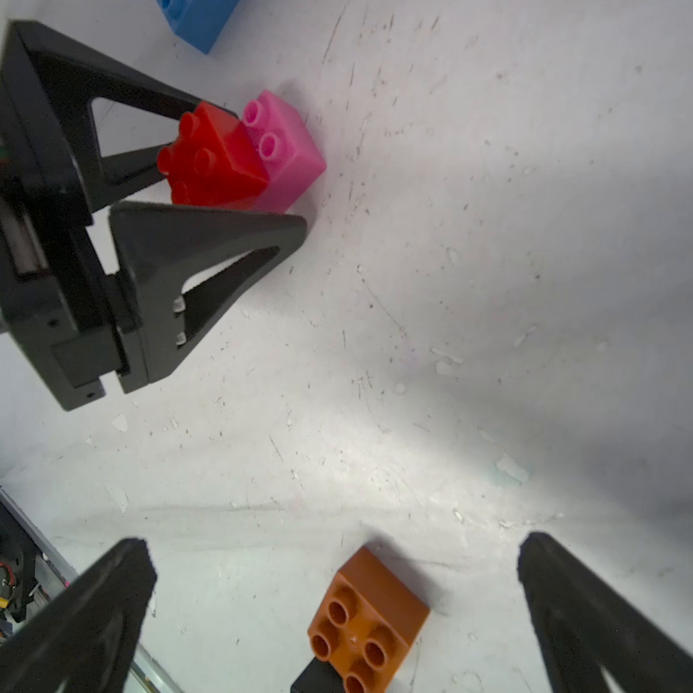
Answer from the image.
- If something struck the blue brick near (197, 9) on its left as seen in the photo, would the blue brick near (197, 9) move toward the edge or the middle of the frame?
- The middle.
- If a laser pointer held at the blue brick near (197, 9) put its dot on the orange-brown brick near (369, 617), in which direction across the image was it shining, left or right?
- Right.
